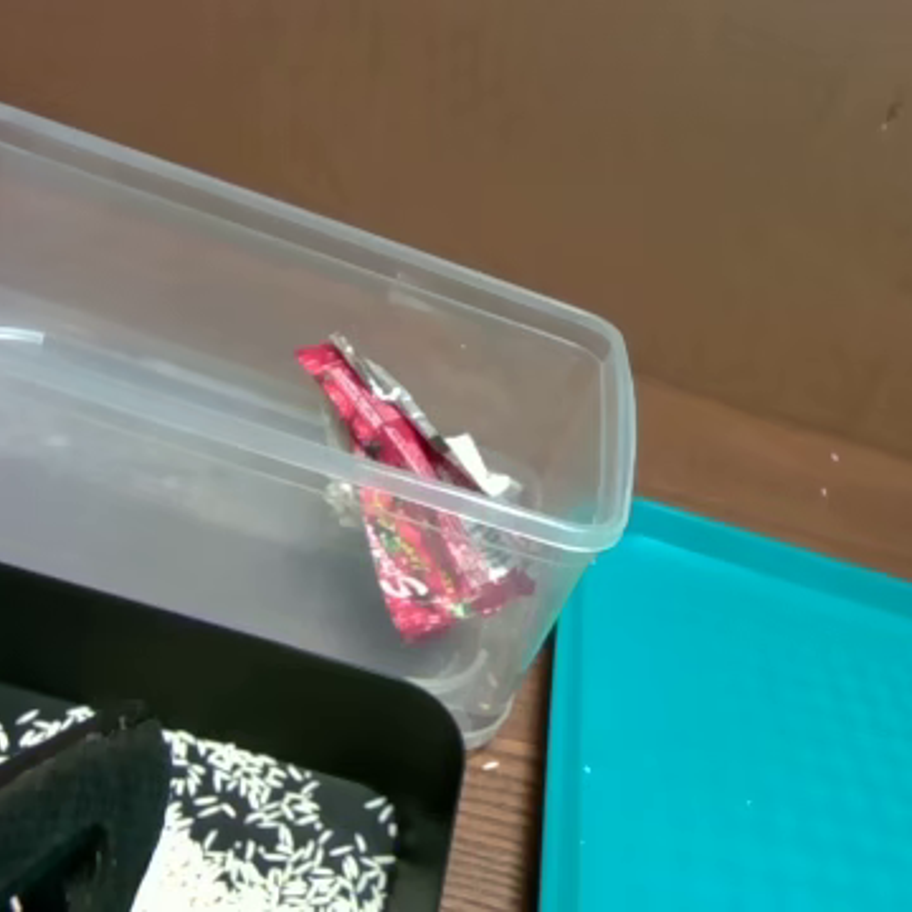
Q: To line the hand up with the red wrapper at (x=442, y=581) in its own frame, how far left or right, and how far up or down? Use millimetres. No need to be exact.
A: left: 37 mm, down: 73 mm
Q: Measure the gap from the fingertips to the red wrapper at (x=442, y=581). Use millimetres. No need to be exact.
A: 162 mm
